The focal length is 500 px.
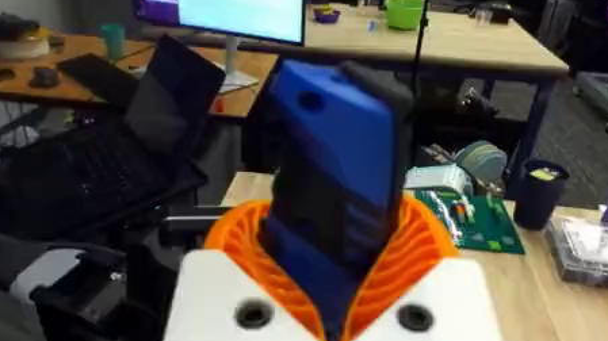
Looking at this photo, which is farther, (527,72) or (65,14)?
(65,14)

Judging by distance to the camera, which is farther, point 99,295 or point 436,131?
point 436,131

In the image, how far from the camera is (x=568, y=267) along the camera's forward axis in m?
0.72

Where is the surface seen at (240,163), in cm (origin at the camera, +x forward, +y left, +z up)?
(224.8, 28.6, 3.3)

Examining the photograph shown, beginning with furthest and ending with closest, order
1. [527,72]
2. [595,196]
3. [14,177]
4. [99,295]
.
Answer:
[595,196] > [527,72] > [14,177] > [99,295]

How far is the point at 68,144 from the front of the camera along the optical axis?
1.07 m

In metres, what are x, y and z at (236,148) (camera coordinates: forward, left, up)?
(2.169, 0.294, 0.096)

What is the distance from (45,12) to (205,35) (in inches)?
70.56

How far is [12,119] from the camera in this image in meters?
3.77

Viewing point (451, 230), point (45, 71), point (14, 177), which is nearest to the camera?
point (451, 230)

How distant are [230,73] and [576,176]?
254.6 centimetres

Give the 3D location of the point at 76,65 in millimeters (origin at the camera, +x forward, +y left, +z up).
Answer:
(1928, 866, 399)

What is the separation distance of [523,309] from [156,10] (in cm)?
165.9

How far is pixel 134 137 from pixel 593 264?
2.946 ft

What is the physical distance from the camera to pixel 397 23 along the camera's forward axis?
302.1 centimetres

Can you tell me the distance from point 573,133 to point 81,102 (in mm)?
3766

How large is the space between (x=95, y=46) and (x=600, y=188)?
10.006ft

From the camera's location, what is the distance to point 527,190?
83.2 cm

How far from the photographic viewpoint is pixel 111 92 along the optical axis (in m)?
1.72

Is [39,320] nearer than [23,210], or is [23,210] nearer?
[39,320]

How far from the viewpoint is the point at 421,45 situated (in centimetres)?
245.7

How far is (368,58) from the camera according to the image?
8.454ft

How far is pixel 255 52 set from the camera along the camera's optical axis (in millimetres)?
2272
